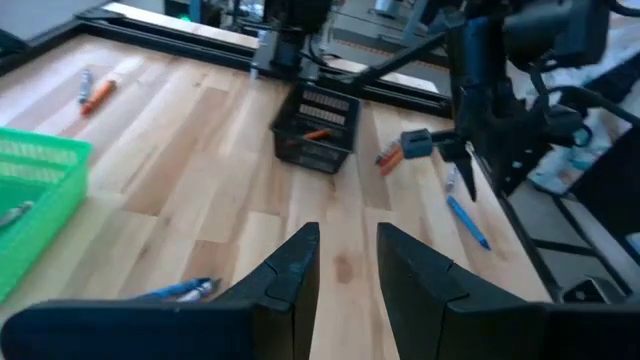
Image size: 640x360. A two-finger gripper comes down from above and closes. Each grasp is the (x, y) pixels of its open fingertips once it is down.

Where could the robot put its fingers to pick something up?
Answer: [[272, 105], [305, 118]]

